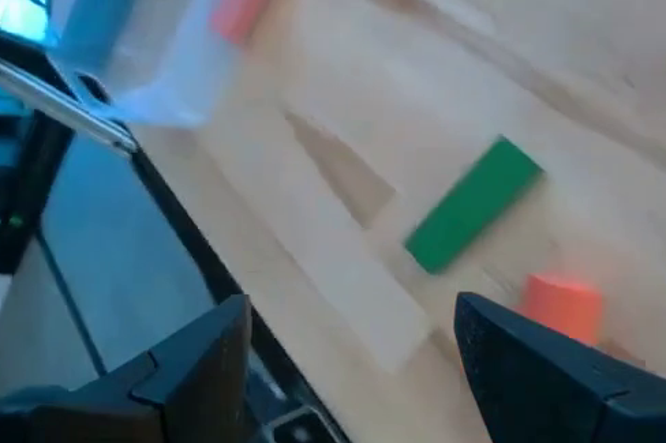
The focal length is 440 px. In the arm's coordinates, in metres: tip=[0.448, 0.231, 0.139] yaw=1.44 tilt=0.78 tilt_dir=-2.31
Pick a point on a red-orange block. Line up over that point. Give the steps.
Red-orange block: pixel (564, 306)
Spot straight below the gripper: (518, 284)
Error right in the picture ~ 0.024 m
Error up in the picture ~ -0.008 m
Picture right, in the arm's axes = (cos(yaw), sin(yaw)) = (cos(1.44), sin(1.44)) = (0.130, 0.991)
Picture up, in the arm's axes = (-sin(yaw), cos(yaw)) = (-0.991, 0.130)
Move = error right * picture right + error up * picture up = 0.024 * (0.130, 0.991) + (-0.008) * (-0.991, 0.130) = (0.011, 0.023) m
New position = tip + move = (0.448, 0.231) + (0.011, 0.023) = (0.459, 0.254) m
Distance to move = sqrt(0.011**2 + 0.023**2) = 0.025 m
Already lined up (within 0.02 m)? 0.025 >= 0.02, so no
